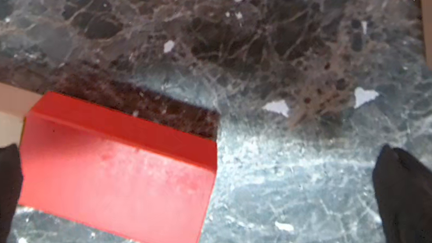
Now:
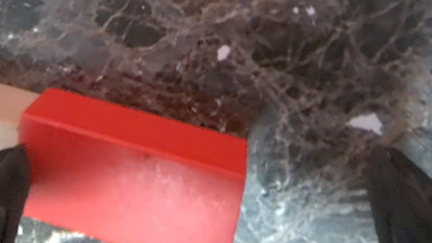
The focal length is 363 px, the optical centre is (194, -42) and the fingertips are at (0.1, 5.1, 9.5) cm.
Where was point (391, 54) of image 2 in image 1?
[297, 52]
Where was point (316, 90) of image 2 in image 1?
[240, 80]
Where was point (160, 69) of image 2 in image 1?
[115, 58]
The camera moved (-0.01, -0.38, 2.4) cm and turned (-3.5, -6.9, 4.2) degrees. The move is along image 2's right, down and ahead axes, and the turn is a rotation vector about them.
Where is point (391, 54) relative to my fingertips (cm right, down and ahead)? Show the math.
In image 1: (297, 52)
Lens distortion: small
Without the rotation = (297, 52) rotated by (3.5, 6.9, -4.2) degrees = (350, 23)
Shift in x = 350 − 391 = -41 px
Pixels from centre = 350 − 194 = 156 px
Depth = (focal length × move right − pixels from centre × move ahead) ÷ shift = (363 × (-0.01) − 156 × 2.4) ÷ (-41) = (-3.63 − 374.4) ÷ (-41) = -378.03 ÷ (-41) = 9.2 cm
Right of the camera = (x − centre x) × depth ÷ focal length = (391 − 194) × 9.2 ÷ 363 = 5.0 cm
Down from the camera = (y − centre y) × depth ÷ focal length = (54 − (-42)) × 9.2 ÷ 363 = 2.4 cm
Offset = (right, down, depth) − fingertips = (5.0, 2.4, 9.2) − (0.1, 5.1, 9.5) = (4.9, -2.7, -0.3) cm
Would closing now pinch that exact spot? no
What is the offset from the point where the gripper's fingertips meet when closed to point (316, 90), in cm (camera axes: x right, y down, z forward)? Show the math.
In image 1: (240, 80)
Lens distortion: small
Without the rotation = (240, 80) rotated by (3.5, 6.9, -4.2) degrees = (292, 53)
Shift in y = 53 − 90 = -37 px
Pixels from centre = 53 − (-42) = 95 px
Depth = (focal length × move down − pixels from centre × move ahead) ÷ shift = (363 × (-0.38) − 95 × 2.4) ÷ (-37) = (-137.94 − 228) ÷ (-37) = -365.94 ÷ (-37) = 9.9 cm
Right of the camera ≈ 3.3 cm
Down from the camera ≈ 3.4 cm
Offset = (right, down, depth) − fingertips = (3.3, 3.4, 9.9) − (0.1, 5.1, 9.5) = (3.2, -1.7, 0.4) cm
Would closing now pinch that exact spot? maybe
